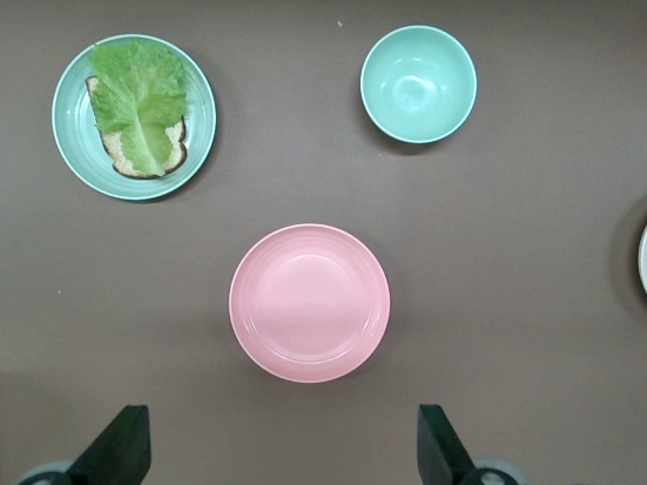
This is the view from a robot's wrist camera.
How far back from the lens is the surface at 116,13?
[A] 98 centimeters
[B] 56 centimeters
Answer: B
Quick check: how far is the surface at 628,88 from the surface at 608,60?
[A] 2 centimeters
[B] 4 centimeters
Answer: B
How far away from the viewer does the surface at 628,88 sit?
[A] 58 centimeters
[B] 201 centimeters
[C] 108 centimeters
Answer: A
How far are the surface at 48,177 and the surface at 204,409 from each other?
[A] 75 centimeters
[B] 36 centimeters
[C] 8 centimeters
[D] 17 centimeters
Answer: B
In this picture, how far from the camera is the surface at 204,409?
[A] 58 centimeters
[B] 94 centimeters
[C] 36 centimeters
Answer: A
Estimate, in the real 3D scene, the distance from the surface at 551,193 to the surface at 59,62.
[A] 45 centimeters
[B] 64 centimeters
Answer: B
